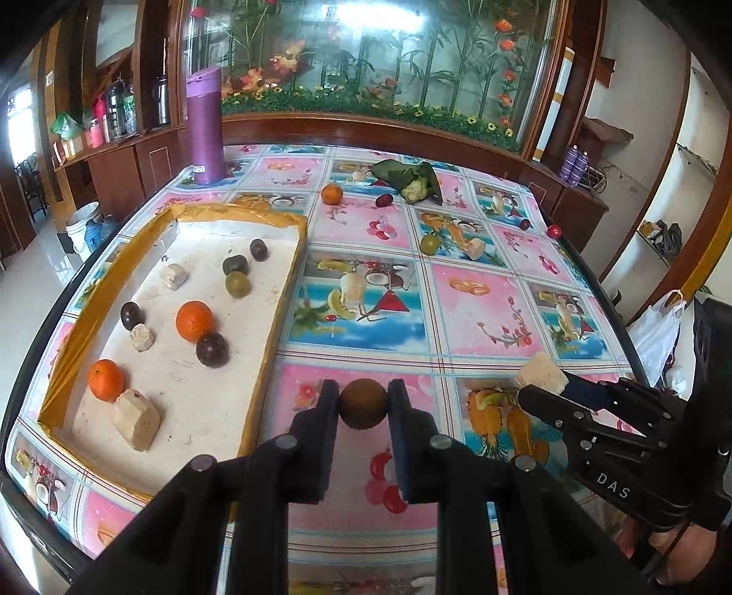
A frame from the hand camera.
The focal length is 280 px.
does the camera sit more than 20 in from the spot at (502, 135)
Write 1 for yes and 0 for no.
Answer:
1
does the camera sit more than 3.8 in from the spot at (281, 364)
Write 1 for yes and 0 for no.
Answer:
1
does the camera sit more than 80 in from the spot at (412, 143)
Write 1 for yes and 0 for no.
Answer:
0
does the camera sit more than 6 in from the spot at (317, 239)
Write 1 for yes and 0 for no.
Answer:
1
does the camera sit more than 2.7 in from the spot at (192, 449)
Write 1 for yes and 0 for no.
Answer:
1
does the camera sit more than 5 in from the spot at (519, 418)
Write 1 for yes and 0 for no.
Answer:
1
